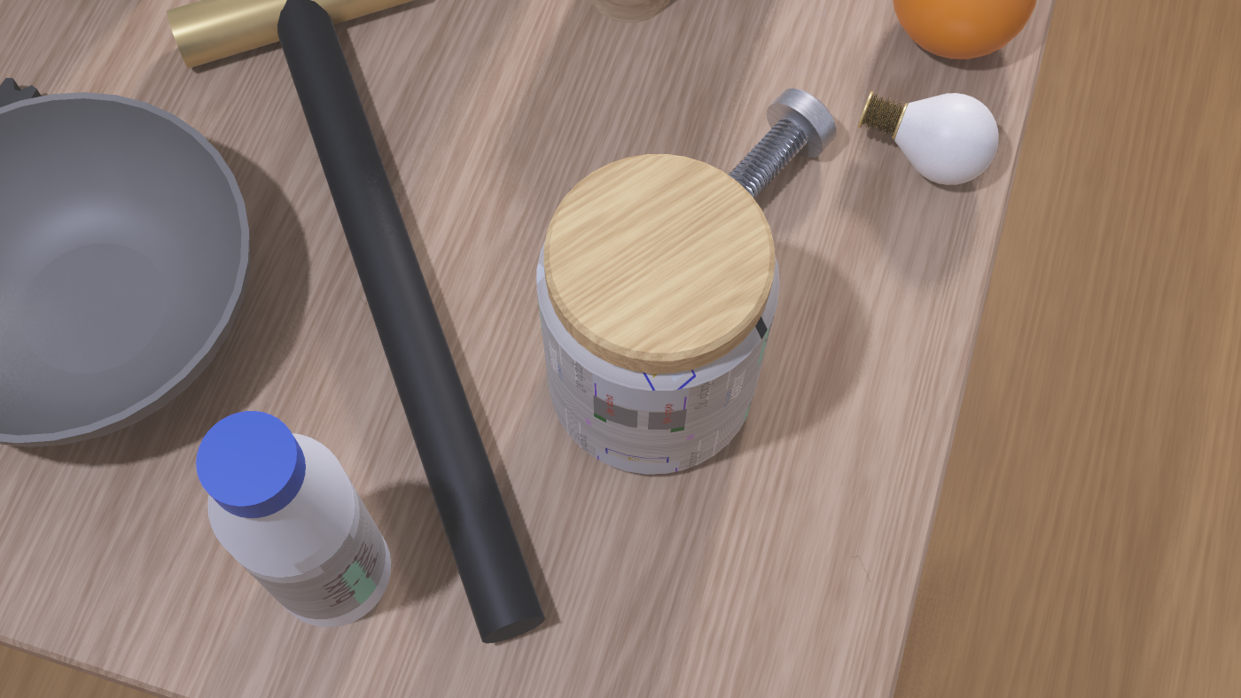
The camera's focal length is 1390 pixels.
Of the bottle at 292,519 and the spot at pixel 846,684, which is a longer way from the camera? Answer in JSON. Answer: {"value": "spot at pixel 846,684"}
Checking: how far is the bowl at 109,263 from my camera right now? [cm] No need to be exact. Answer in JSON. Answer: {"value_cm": 59}
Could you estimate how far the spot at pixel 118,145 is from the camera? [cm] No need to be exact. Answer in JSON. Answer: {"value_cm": 58}
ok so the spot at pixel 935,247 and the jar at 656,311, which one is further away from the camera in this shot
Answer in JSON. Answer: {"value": "spot at pixel 935,247"}
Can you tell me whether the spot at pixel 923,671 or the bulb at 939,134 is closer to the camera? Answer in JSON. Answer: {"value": "bulb at 939,134"}
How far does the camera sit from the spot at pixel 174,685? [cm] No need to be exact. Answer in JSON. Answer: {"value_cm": 52}
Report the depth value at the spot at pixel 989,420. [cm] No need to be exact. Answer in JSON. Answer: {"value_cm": 151}
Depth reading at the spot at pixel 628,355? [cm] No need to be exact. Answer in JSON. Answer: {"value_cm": 45}
